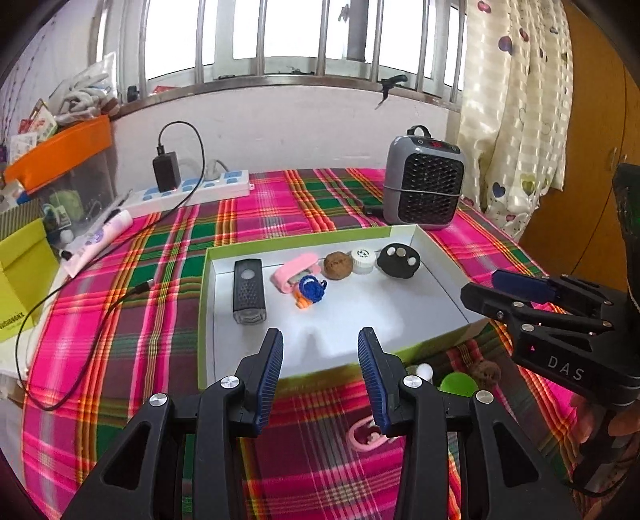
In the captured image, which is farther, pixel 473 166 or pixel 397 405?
pixel 473 166

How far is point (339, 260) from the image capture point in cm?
23.6

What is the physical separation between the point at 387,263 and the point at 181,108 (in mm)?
525

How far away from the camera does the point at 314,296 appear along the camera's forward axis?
0.706 ft

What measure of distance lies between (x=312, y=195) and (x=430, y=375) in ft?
1.115

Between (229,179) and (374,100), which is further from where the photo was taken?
(374,100)

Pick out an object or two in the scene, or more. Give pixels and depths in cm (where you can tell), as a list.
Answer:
- small white round cap (363, 259): 24.5 cm
- black rectangular bike light (249, 295): 19.5 cm
- pink ring-shaped clip (366, 438)
- brown walnut-like ball (338, 264): 23.4 cm

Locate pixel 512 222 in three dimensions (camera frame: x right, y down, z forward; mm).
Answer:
(670, -172, 653)

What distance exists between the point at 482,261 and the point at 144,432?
1.237 feet

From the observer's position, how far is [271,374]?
8.8cm

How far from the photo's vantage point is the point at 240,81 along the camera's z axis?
1.276 ft

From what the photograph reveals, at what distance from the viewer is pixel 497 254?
308 mm

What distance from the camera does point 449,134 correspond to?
0.569m

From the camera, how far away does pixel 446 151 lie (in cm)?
25.7

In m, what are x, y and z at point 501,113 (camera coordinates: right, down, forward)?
(0.520, -0.455, 0.452)

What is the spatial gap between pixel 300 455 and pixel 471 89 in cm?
80.8

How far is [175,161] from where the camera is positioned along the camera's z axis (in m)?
0.350

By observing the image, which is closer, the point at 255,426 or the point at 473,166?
the point at 255,426
